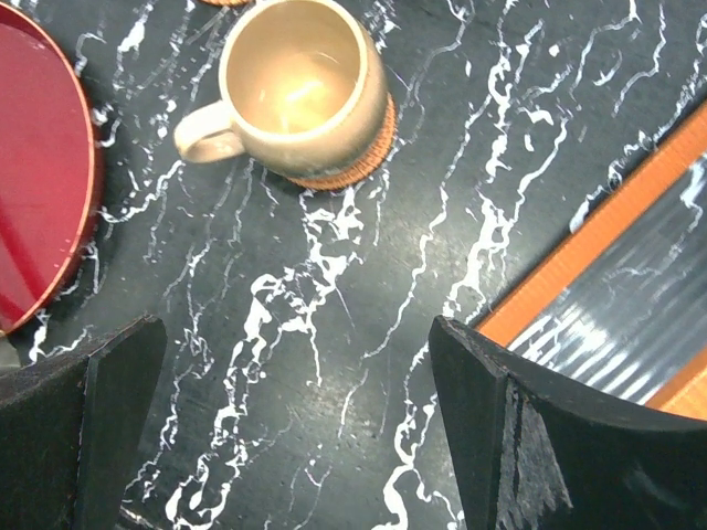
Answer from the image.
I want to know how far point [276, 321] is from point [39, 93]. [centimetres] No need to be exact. ~28 cm
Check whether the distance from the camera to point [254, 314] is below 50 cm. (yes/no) yes
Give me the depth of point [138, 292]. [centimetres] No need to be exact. ~37 cm
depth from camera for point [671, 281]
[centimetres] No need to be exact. ~33 cm
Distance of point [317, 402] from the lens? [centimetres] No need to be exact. ~35 cm
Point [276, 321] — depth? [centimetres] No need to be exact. ~35 cm
